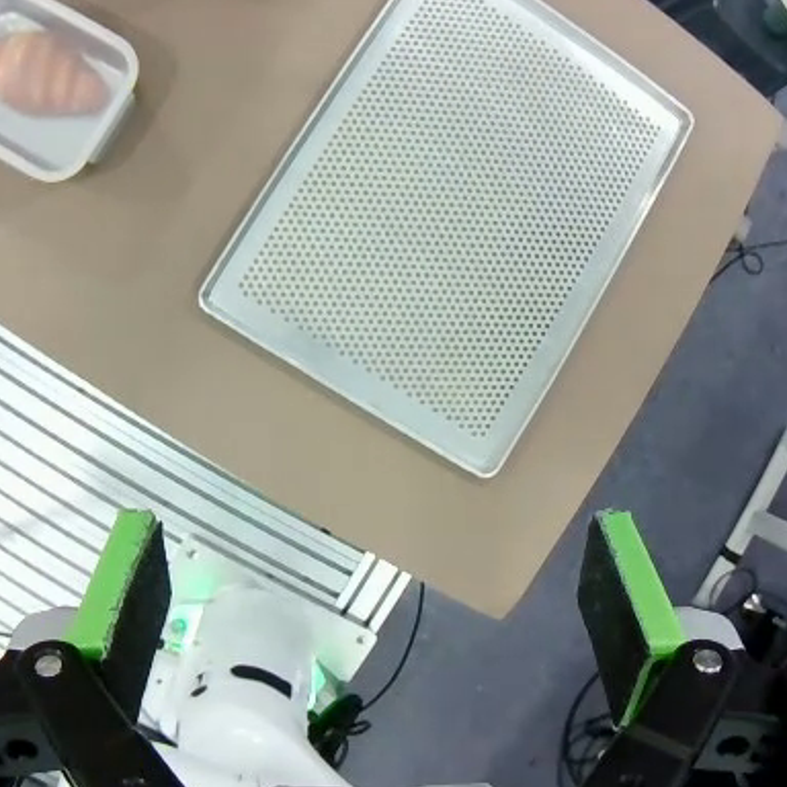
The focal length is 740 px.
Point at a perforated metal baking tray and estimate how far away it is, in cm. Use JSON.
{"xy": [425, 255], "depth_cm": 64.7}
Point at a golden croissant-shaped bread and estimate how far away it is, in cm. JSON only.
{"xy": [29, 70], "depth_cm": 56.1}
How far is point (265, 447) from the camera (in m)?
0.638
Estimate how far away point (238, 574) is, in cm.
76.9
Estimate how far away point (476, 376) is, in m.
0.656
